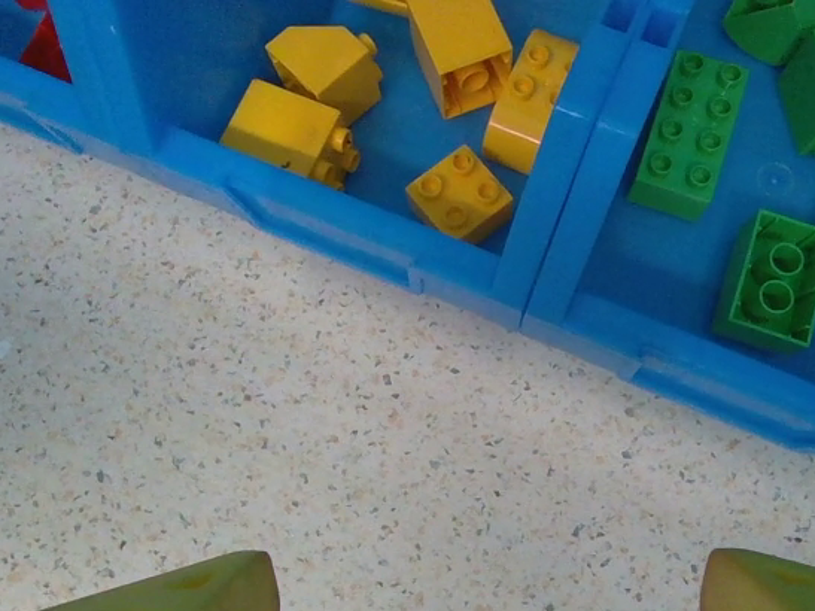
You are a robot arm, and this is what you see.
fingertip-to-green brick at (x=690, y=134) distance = 211 millimetres
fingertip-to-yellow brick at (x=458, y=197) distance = 173 millimetres
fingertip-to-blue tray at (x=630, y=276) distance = 181 millimetres
